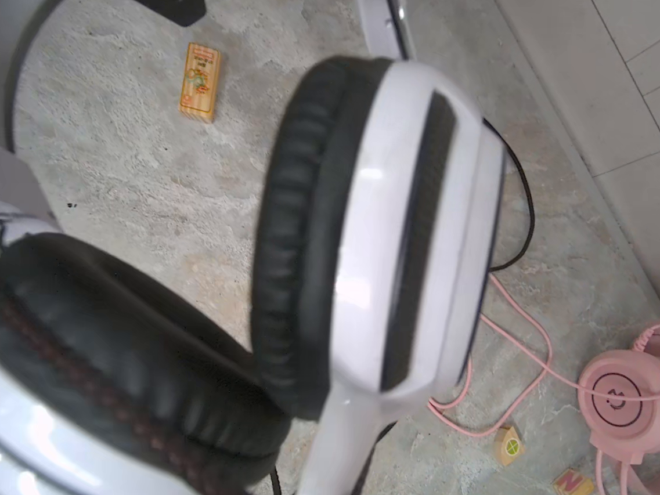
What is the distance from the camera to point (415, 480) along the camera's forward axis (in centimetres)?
39.2

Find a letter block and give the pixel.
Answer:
(573, 486)

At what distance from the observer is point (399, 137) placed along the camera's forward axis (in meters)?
0.083

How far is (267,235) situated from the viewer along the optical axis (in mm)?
84

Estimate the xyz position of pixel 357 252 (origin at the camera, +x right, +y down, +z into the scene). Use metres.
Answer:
(0.006, 0.001, 0.080)

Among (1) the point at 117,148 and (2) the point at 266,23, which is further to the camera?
(2) the point at 266,23

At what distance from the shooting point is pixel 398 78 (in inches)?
3.54

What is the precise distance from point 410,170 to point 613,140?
513mm

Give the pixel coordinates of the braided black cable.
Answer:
(158,432)

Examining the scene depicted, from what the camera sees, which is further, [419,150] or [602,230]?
[602,230]

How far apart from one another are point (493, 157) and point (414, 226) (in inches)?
1.08

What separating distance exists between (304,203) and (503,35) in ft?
1.644

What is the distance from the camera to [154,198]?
0.367 m

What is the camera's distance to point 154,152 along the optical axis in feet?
1.222

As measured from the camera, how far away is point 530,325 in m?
0.447

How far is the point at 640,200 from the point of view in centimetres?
48.1

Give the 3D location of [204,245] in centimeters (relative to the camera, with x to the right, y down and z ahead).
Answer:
(-11.9, 0.1, 37.2)

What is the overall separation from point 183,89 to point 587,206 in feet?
1.539
